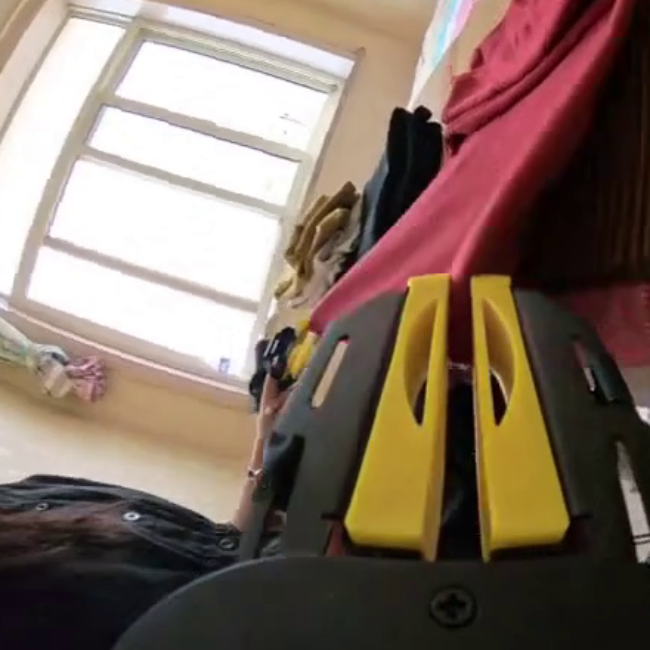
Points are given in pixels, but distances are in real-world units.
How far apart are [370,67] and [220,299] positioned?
1.502 meters

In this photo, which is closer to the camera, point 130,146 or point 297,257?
point 297,257

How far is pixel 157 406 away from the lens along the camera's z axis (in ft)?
7.541

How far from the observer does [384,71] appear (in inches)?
80.27

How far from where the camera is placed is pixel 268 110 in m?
2.240

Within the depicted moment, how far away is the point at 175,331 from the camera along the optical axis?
2.302 m

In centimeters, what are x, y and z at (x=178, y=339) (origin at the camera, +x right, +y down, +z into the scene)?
(-81.8, 8.4, 230.3)

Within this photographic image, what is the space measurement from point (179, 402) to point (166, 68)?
6.376 feet

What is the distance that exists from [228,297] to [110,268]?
724mm

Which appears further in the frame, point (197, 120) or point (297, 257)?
point (197, 120)

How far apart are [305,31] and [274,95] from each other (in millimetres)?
406

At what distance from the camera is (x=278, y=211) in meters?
2.231

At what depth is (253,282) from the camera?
2287mm

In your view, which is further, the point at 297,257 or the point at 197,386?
the point at 197,386

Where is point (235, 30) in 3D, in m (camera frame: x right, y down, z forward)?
(-0.615, -1.626, 2.041)

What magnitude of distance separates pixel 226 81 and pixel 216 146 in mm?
413

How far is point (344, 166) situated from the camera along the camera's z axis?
6.914 feet

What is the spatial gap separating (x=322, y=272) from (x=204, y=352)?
1322mm

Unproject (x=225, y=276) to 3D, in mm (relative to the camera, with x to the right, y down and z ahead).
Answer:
(-551, -251, 2286)

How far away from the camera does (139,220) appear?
7.491ft

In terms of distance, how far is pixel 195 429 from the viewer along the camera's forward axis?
90.70 inches
